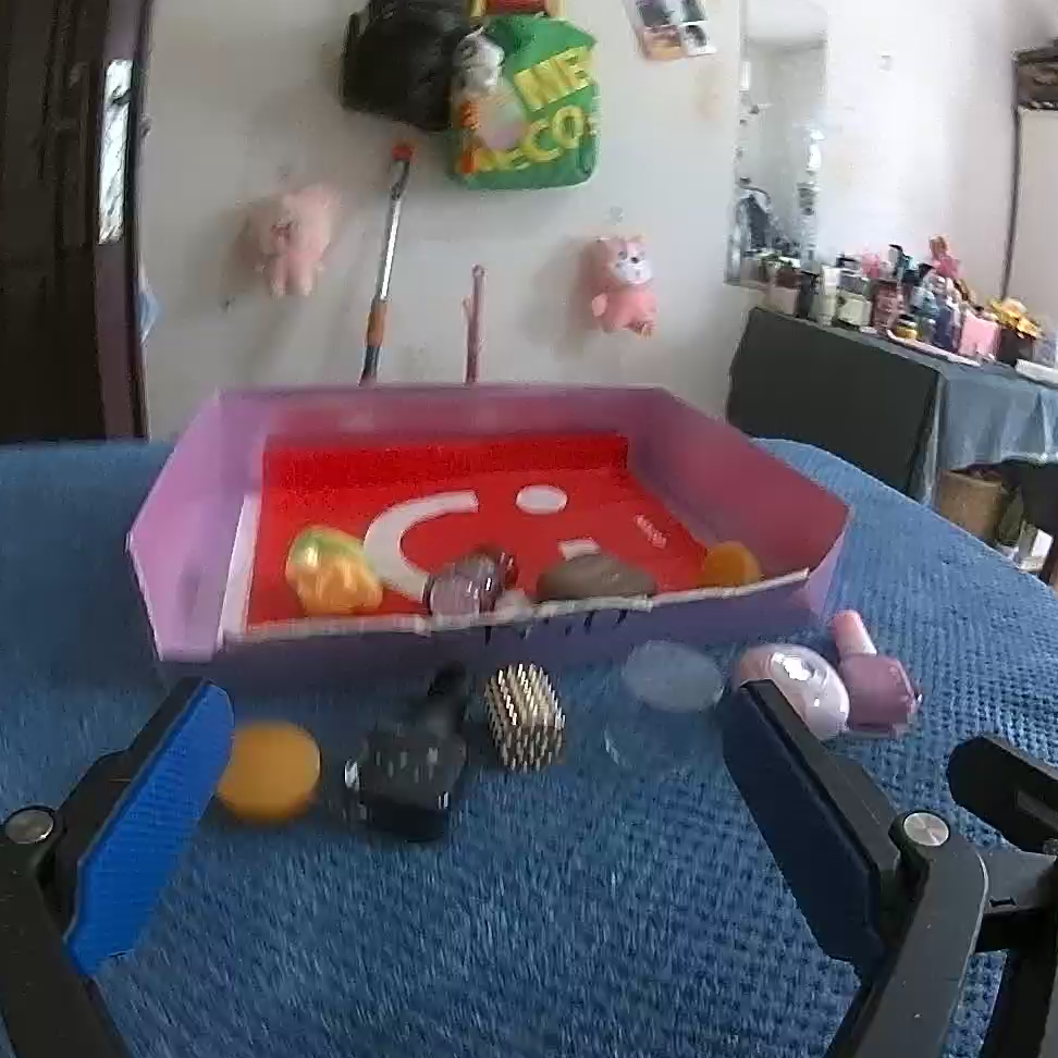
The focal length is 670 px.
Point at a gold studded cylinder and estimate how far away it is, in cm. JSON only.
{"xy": [524, 709], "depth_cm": 22.4}
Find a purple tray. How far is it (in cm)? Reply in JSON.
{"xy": [681, 453], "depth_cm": 44.3}
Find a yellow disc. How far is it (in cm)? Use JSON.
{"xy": [270, 777], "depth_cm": 19.3}
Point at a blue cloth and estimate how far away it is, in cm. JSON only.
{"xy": [573, 1008], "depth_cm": 13.8}
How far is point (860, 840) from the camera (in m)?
0.064
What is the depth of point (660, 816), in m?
0.204
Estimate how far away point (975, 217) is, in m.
1.709
